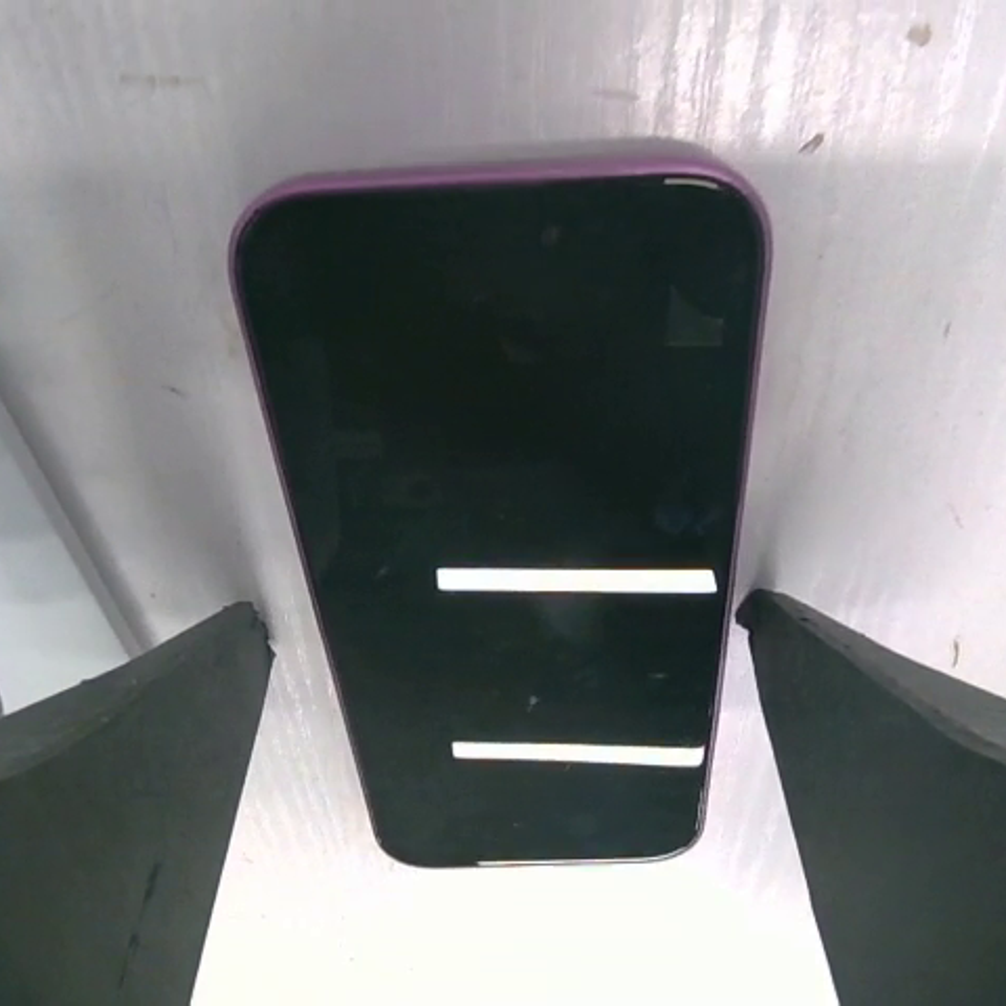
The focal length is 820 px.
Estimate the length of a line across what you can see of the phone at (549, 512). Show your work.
Physical span ~ 6.8 cm
Edge pixels: (297, 531), (740, 498)
Span in the image = sqrt((740 - 297)**2 + (531 - 498)**2) = 444 px
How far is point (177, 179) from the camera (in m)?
0.108
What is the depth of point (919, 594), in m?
0.148
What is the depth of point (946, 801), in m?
0.080
